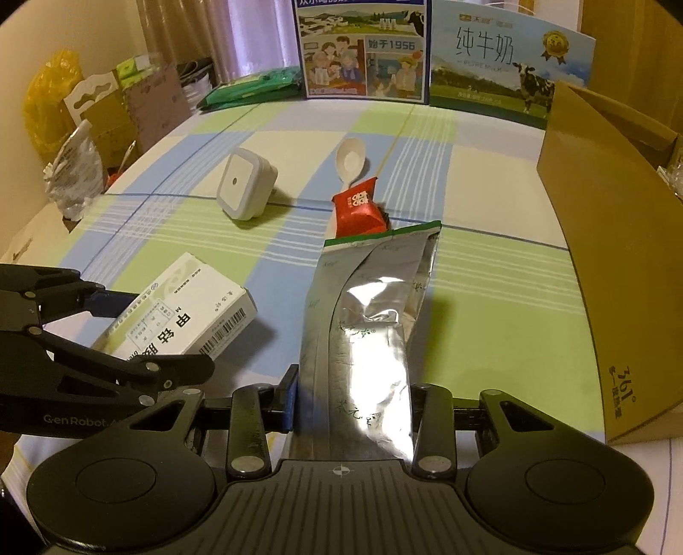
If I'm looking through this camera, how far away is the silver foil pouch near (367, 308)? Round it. 12 centimetres.
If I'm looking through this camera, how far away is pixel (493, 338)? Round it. 20 centimetres.
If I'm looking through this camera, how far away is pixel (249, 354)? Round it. 21 centimetres.
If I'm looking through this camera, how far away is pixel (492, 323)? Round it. 21 centimetres.
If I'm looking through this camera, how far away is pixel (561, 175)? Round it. 26 centimetres.
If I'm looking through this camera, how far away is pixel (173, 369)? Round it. 15 centimetres.
